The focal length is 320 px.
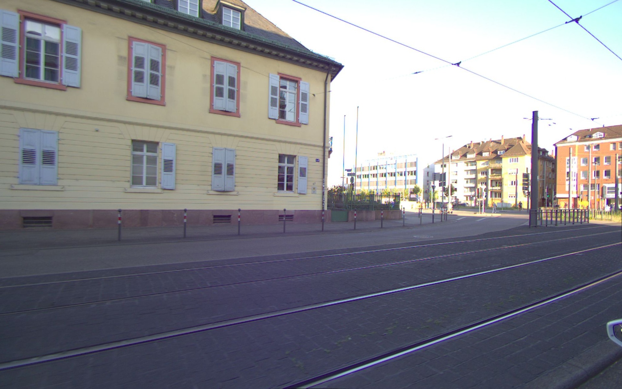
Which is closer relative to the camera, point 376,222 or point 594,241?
point 594,241

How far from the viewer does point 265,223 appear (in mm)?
15911

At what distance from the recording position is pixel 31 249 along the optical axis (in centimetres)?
855

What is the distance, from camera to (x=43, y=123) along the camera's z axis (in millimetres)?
12190

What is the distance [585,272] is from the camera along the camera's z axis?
631 centimetres

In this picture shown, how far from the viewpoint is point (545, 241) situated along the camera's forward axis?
420 inches

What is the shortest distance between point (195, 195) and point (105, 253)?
7.18 meters

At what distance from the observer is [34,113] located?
475 inches

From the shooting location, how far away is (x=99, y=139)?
1315 centimetres

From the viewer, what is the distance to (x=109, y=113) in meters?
13.2

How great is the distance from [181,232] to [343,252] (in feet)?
22.6

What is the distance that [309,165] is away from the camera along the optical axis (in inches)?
722

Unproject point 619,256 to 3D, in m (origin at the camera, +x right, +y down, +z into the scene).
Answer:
(7.87, 1.48, 8.19)

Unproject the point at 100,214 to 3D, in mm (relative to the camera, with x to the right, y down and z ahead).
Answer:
(-8776, 702, 13160)

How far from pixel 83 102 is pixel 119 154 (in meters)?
2.31

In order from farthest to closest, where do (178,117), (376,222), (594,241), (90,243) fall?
(376,222) > (178,117) > (594,241) > (90,243)

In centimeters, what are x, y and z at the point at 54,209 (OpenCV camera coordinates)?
(-1005, 48, 1239)

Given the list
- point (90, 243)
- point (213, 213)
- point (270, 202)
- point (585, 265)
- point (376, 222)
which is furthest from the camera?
point (376, 222)

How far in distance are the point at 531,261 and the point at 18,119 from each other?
673 inches

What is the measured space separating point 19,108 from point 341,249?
12917 mm

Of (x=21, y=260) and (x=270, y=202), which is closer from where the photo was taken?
(x=21, y=260)

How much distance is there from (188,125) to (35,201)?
640cm

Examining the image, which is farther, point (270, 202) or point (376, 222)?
point (376, 222)
